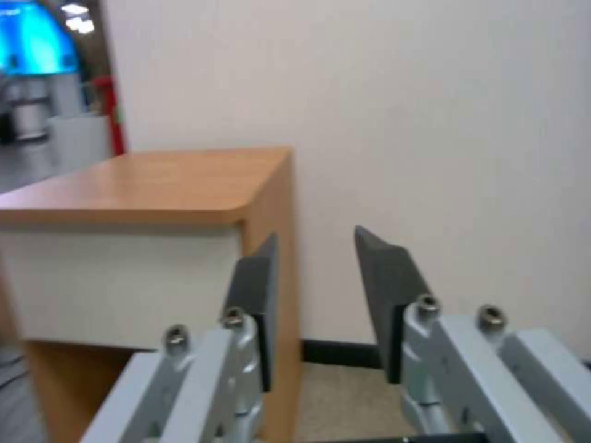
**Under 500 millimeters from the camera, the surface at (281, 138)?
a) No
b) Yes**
a)

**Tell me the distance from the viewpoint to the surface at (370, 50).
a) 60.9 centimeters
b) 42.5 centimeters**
a)

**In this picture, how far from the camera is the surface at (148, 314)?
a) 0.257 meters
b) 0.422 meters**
b)

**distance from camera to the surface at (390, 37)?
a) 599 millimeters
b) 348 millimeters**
a)

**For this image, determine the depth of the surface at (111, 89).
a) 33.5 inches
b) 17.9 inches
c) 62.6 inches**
a)

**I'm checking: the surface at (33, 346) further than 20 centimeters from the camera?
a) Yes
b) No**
a)

